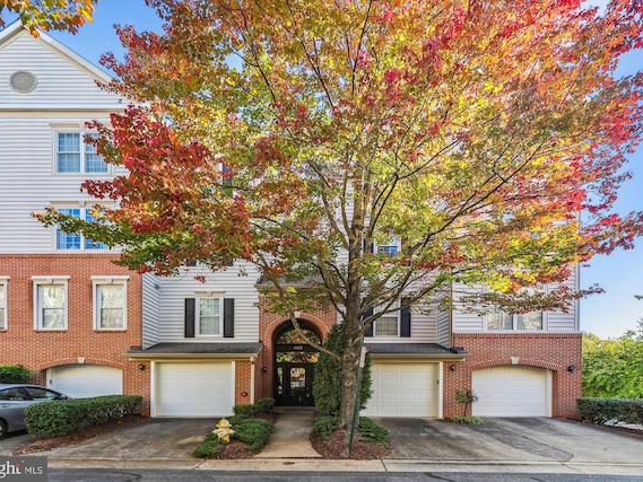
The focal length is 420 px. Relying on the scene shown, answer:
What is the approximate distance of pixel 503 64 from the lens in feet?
24.9

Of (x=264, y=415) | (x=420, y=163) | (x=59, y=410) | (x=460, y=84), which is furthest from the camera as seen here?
(x=264, y=415)

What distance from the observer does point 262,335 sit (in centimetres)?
1659

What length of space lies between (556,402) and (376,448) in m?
8.94

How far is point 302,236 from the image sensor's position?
9.65 metres

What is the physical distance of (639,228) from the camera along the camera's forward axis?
26.8 ft

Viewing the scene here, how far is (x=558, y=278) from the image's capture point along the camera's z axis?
986 centimetres

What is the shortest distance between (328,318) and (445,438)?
250 inches

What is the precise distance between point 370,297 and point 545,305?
4233 mm

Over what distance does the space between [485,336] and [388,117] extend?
413 inches

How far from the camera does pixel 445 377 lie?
14994 mm

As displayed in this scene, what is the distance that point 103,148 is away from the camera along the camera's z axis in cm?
857

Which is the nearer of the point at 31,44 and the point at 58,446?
the point at 58,446

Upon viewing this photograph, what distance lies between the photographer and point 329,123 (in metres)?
8.44

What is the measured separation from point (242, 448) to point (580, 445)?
28.3 feet

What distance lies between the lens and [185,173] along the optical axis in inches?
299

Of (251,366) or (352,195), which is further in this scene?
(251,366)

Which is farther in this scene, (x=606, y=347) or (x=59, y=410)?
(x=606, y=347)

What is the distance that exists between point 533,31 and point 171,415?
51.6ft

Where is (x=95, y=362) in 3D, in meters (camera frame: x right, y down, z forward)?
(-8.03, 4.34, 15.15)

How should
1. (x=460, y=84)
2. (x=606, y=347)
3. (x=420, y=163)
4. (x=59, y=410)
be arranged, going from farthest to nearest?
1. (x=606, y=347)
2. (x=59, y=410)
3. (x=420, y=163)
4. (x=460, y=84)

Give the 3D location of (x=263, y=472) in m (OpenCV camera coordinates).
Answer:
(-1.14, 4.59, 8.37)

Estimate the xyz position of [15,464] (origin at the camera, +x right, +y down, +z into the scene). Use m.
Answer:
(-6.26, 4.58, 8.76)
